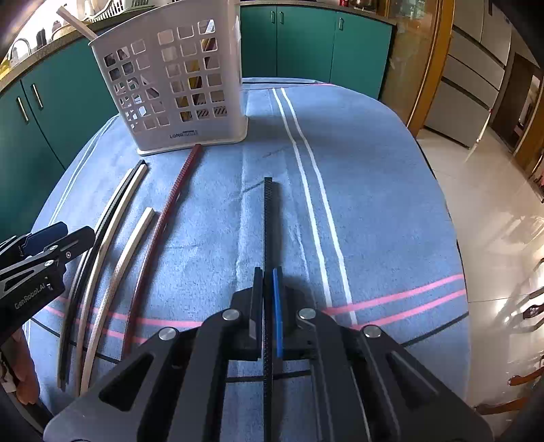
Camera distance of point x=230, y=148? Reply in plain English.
The camera sees point x=230, y=148 at a depth of 0.206 meters.

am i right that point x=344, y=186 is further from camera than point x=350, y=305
yes

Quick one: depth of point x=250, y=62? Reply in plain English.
The range from the camera to point x=250, y=62 is 1.320 meters.

